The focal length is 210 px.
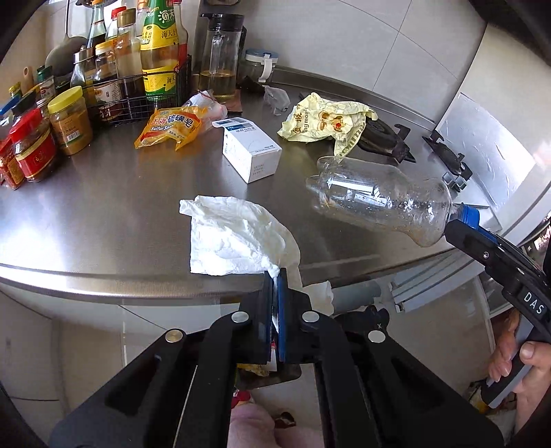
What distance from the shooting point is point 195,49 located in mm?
353

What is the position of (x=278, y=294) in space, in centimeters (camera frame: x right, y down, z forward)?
(0.1, 3.4, 9.6)

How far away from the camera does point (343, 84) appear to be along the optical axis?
566mm

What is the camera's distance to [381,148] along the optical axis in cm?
39.8

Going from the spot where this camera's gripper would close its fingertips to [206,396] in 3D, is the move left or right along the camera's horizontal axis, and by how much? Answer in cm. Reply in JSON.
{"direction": "left", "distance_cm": 1.8}

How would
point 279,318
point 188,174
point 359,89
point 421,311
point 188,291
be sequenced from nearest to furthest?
point 279,318 → point 188,291 → point 188,174 → point 359,89 → point 421,311

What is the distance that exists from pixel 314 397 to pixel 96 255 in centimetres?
102.0

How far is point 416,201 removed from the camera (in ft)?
0.43

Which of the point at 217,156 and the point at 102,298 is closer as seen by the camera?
the point at 102,298

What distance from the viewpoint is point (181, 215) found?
0.699ft

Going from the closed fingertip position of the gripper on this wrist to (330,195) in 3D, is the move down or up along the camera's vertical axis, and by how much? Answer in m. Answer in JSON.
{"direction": "up", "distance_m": 0.057}

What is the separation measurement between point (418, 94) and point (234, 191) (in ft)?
2.94

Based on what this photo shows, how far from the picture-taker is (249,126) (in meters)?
0.26

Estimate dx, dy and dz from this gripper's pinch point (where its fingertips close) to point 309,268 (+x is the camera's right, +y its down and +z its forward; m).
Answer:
(0.034, 0.013, 0.081)

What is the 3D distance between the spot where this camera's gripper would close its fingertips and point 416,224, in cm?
11.0

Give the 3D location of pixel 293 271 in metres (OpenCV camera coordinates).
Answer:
(0.010, 0.028, 0.120)

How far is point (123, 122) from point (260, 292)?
40.3 centimetres

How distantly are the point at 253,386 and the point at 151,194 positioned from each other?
572 mm

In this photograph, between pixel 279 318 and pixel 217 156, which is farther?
pixel 217 156

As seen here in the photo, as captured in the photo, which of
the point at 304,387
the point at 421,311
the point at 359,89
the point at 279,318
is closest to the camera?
the point at 279,318

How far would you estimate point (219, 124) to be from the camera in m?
0.26

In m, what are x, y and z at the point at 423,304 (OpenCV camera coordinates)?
(0.797, 0.448, 0.881)

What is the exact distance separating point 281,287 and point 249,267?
0.02 m

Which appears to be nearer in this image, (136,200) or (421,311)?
(136,200)

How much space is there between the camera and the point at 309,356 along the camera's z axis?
0.06 metres

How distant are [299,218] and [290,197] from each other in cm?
3.1

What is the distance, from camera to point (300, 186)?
0.917 ft
